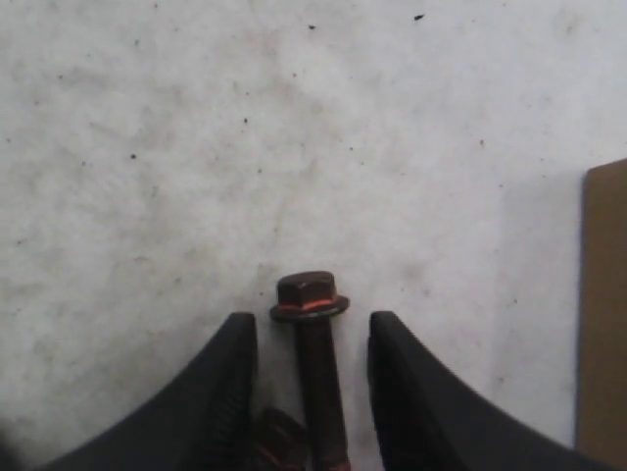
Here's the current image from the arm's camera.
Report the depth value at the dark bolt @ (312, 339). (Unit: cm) 11.5 cm.
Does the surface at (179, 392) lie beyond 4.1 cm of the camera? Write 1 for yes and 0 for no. 1
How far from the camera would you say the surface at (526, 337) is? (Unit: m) 0.146 m.
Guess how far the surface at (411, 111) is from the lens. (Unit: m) 0.143 m.
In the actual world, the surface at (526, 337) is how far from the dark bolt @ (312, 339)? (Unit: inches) 2.8 in.
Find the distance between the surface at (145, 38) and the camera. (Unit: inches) 5.0 in.
